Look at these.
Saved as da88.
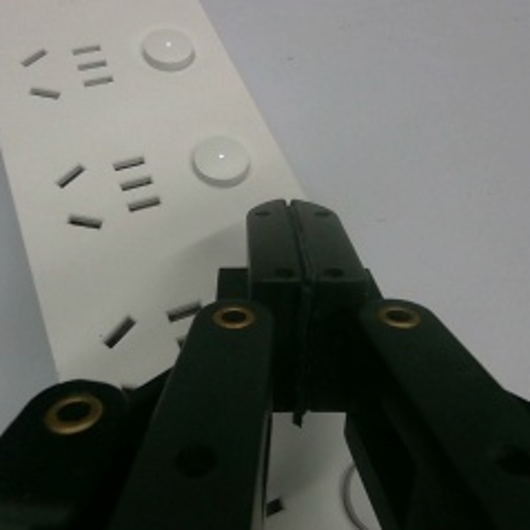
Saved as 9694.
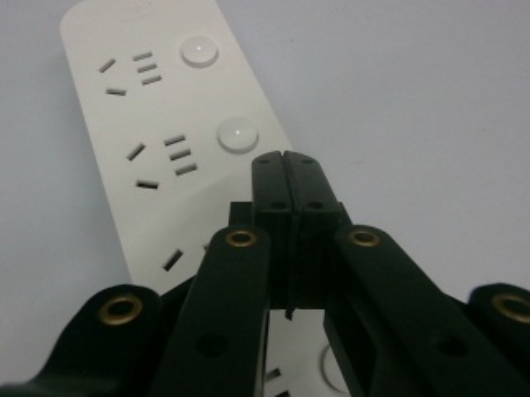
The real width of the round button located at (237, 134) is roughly 1.4 cm.
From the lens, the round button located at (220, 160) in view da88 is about 12.1 cm away.
